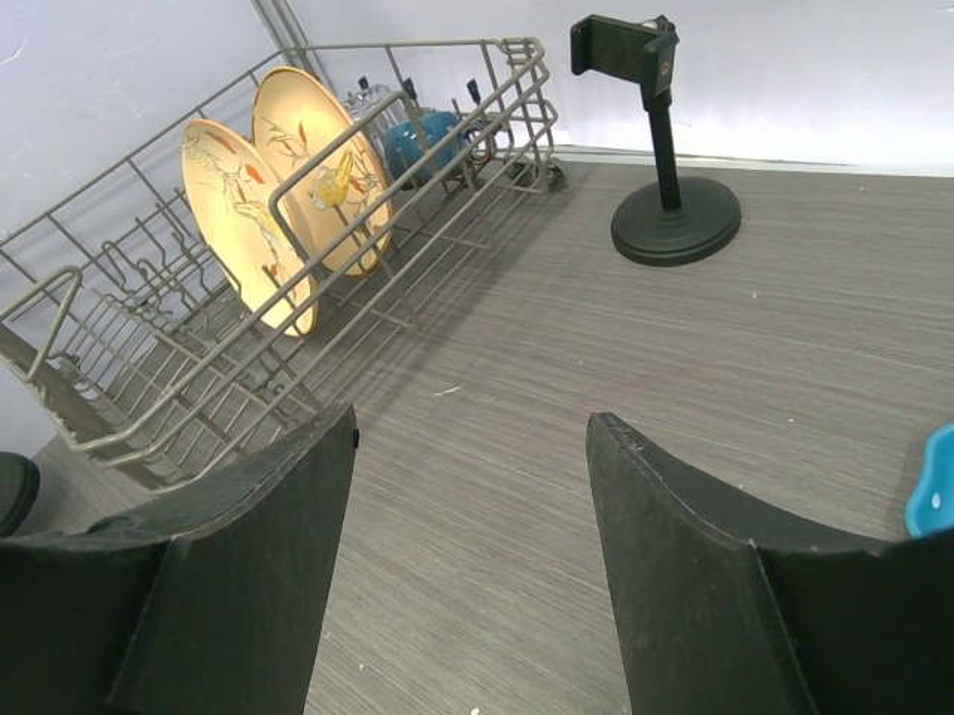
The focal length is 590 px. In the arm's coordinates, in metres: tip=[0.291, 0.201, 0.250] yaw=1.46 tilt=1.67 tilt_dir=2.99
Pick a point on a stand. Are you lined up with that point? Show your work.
Stand: pixel (677, 219)
Going straight down, the gripper lands at: (622, 697)
Error right in the image ≈ 0.117 m
Error up in the image ≈ 0.353 m
Image right, in the arm's axes = (cos(yaw), sin(yaw)) = (cos(1.46), sin(1.46)) = (0.111, 0.994)
Image up, in the arm's axes = (-sin(yaw), cos(yaw)) = (-0.994, 0.111)
Move = error right × image right + error up × image up = 0.117 × (0.111, 0.994) + 0.353 × (-0.994, 0.111) = (-0.338, 0.155) m
Goal = tip + move = (0.291, 0.201) + (-0.338, 0.155) = (-0.047, 0.356) m
Length of the move = √((-0.338)² + 0.155²) = 0.372 m
Lined up (within 0.02 m)? 0.372 ≥ 0.02, so no
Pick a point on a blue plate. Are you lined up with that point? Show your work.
Blue plate: pixel (929, 513)
Going straight down, the gripper lands at: (622, 697)
Error right in the image ≈ 0.172 m
Error up in the image ≈ 0.063 m
Image right, in the arm's axes = (cos(yaw), sin(yaw)) = (cos(1.46), sin(1.46)) = (0.111, 0.994)
Image up, in the arm's axes = (-sin(yaw), cos(yaw)) = (-0.994, 0.111)
Move = error right × image right + error up × image up = 0.172 × (0.111, 0.994) + 0.063 × (-0.994, 0.111) = (-0.044, 0.178) m
Goal = tip + move = (0.291, 0.201) + (-0.044, 0.178) = (0.247, 0.379) m
Length of the move = √((-0.044)² + 0.178²) = 0.183 m
Lined up (within 0.02 m)? 0.183 ≥ 0.02, so no
